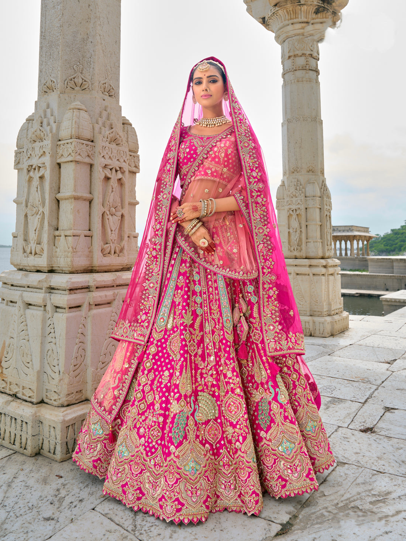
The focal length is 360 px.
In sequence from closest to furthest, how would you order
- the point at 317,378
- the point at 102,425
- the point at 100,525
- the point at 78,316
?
the point at 100,525, the point at 102,425, the point at 78,316, the point at 317,378

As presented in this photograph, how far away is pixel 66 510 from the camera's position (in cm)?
141

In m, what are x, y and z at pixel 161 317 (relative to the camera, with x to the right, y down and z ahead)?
(-0.18, 0.21, 1.58)

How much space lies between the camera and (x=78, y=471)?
1705mm

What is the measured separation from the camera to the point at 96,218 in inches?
79.0

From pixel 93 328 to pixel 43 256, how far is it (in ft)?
1.59

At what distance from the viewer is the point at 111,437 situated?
5.25ft

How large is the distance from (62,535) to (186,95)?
192 centimetres

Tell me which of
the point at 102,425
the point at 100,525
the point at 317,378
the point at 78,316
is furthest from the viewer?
the point at 317,378

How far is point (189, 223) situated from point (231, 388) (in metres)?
0.74

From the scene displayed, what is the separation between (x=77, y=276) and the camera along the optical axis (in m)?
1.93

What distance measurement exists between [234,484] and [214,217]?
1127 millimetres

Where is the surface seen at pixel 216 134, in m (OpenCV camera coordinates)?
(0.06, -0.66, 1.73)

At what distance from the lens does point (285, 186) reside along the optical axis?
204 inches

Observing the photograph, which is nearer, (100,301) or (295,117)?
(100,301)

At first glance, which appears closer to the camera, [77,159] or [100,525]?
[100,525]

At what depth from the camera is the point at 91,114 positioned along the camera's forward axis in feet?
6.66

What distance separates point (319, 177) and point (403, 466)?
4.10 m

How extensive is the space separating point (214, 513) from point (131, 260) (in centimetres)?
141

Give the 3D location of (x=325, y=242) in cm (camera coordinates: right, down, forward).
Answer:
(174, -39, 512)

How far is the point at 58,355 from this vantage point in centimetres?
185

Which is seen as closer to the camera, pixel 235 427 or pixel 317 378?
pixel 235 427

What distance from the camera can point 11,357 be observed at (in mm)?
2020
